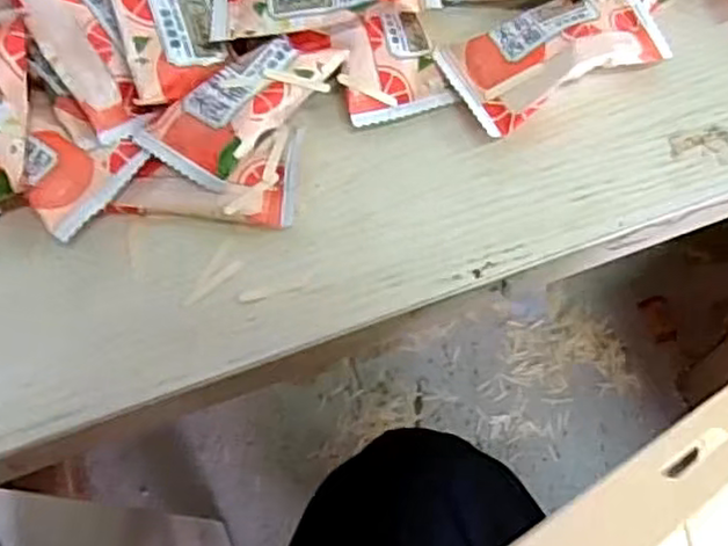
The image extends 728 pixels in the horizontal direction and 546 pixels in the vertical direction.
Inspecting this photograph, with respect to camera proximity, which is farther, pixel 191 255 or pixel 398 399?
pixel 398 399

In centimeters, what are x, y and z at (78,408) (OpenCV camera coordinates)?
(-8.6, 4.1, 25.3)

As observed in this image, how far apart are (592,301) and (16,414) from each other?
32.00 inches

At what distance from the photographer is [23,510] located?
500 mm

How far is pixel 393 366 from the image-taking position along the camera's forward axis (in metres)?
0.980

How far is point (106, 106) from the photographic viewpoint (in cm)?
26.7

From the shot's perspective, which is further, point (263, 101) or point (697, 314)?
point (697, 314)

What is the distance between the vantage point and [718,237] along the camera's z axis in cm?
104.1

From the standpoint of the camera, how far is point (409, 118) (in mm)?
275

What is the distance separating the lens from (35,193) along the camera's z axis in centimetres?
26.2

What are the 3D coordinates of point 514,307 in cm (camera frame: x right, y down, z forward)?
(19.4, 4.4, 100.2)

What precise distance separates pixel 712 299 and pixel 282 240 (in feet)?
2.661

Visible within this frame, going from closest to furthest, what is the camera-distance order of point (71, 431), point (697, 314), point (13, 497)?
point (71, 431) < point (13, 497) < point (697, 314)

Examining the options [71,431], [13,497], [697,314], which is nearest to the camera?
[71,431]

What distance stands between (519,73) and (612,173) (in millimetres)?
46

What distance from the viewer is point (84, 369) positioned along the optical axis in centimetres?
25.6

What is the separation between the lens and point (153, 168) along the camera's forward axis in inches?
10.41

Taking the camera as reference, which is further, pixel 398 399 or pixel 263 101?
pixel 398 399

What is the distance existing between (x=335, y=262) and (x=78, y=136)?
92 mm

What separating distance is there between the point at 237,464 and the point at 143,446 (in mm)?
134

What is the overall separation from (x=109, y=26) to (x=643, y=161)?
7.15 inches

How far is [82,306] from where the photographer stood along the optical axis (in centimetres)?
26.4

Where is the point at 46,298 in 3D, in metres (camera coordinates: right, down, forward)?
(-0.100, 0.008, 0.268)
